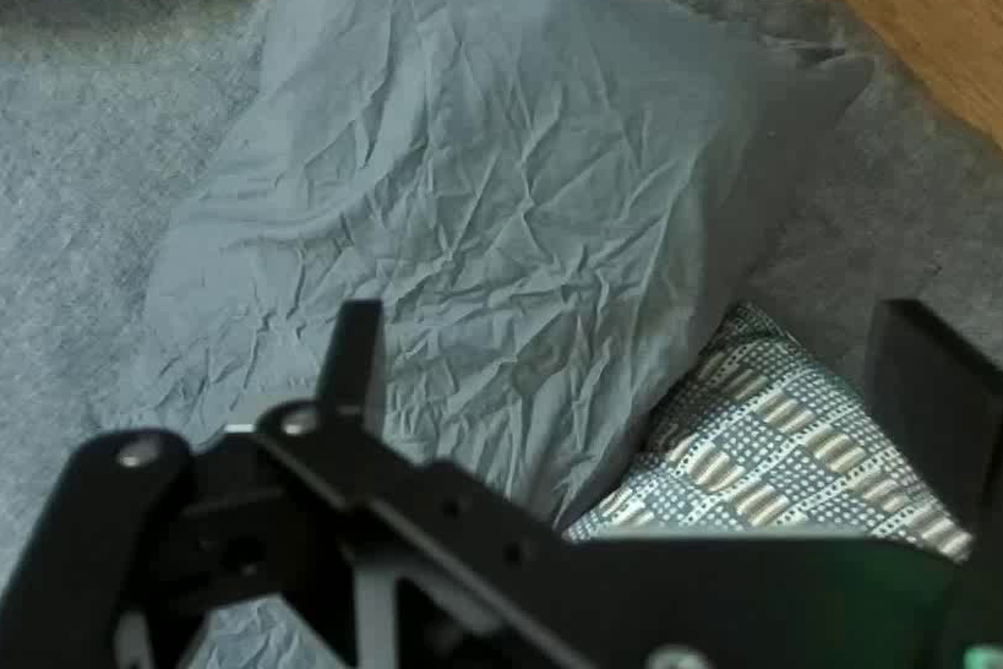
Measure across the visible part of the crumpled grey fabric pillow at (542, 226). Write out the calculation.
Physical size ≈ 39.2 cm
Edges: (231, 125), (736, 289)
Size in the image = √((736 - 231)² + (289 - 125)²) = 531 px
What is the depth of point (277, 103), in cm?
66.4
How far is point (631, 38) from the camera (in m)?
0.57
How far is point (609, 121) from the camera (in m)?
0.57
